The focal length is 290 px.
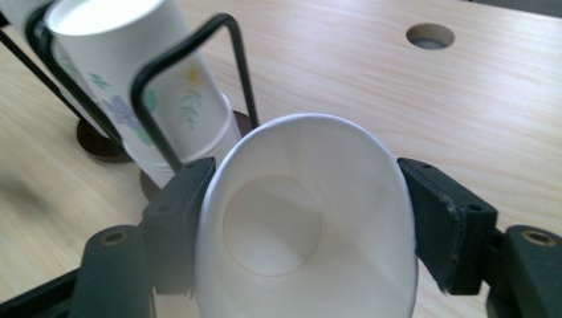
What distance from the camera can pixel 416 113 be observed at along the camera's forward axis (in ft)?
0.824

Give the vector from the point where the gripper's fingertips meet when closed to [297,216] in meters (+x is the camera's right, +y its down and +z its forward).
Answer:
(-0.001, 0.020, 0.022)

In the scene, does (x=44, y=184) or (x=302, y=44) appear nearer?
(x=44, y=184)

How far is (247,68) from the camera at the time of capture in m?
0.173

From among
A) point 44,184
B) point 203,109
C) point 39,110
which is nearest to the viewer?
point 203,109

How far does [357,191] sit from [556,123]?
0.769 feet

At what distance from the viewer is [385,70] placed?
286mm

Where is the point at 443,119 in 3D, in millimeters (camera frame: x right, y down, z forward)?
(139, -33, 244)

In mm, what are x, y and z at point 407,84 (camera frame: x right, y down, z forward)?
(121, -71, 273)

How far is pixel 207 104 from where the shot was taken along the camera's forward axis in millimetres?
162

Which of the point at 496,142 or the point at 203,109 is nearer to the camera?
the point at 203,109

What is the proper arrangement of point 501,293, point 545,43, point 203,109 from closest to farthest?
point 501,293 → point 203,109 → point 545,43

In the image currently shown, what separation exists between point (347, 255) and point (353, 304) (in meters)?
0.021

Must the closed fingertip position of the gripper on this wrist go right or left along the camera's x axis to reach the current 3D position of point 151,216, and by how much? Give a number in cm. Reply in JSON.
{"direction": "left", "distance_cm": 3.8}

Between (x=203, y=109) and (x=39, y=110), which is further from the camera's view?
(x=39, y=110)

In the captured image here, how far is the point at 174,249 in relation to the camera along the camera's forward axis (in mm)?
67

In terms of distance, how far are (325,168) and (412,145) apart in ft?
0.500

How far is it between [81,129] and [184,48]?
21.1cm

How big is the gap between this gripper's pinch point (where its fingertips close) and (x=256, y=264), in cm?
5.3

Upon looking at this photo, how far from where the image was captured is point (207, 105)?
16.2 cm

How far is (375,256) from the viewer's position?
0.097 m

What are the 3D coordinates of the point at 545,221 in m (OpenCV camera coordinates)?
(0.175, 0.042, 0.189)

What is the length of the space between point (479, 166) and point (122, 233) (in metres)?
0.241

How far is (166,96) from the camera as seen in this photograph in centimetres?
14.1

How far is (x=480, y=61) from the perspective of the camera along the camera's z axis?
27.9 centimetres

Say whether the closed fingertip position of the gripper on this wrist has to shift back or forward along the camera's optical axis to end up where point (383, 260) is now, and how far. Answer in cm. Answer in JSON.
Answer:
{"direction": "back", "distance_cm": 1.9}

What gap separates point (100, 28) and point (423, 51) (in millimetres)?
293
